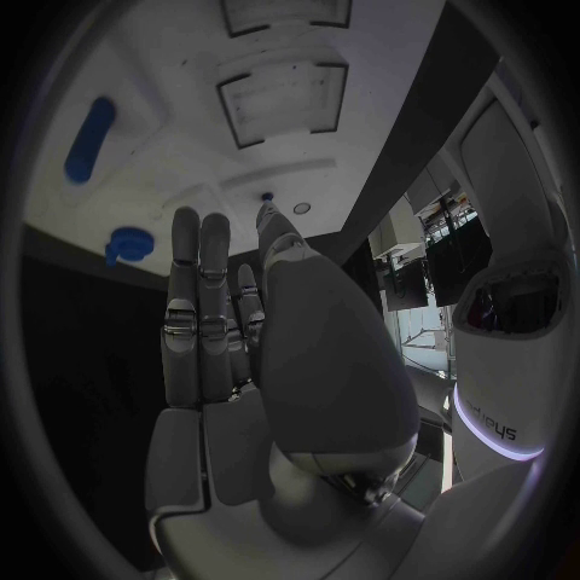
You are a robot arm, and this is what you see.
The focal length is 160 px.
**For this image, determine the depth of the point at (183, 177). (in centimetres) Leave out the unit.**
11.0

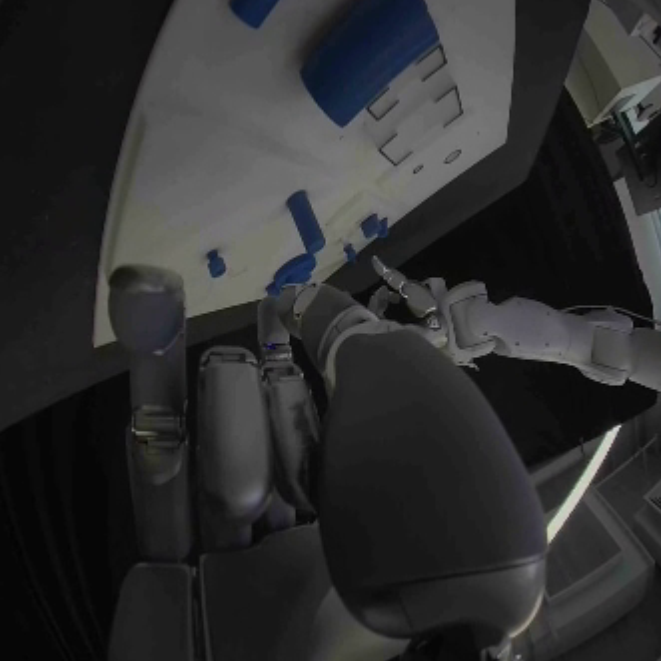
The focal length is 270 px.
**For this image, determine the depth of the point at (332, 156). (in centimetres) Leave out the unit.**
19.3

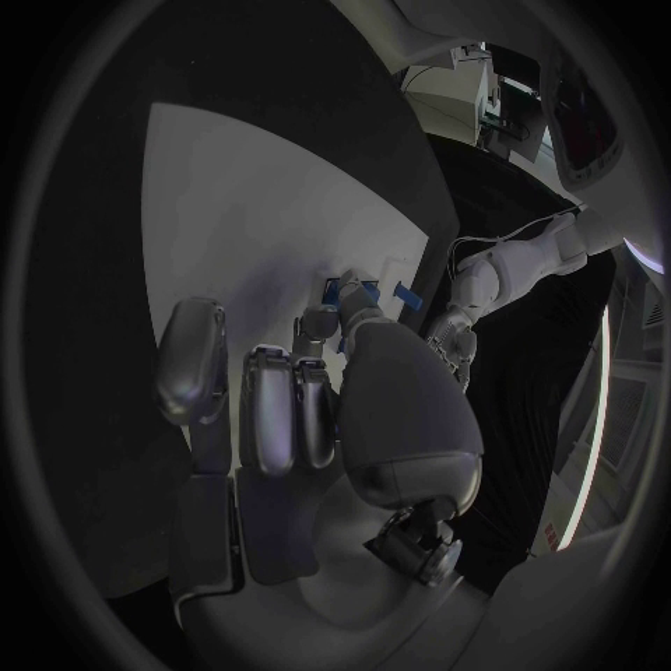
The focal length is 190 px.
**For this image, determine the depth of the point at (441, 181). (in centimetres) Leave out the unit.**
29.0

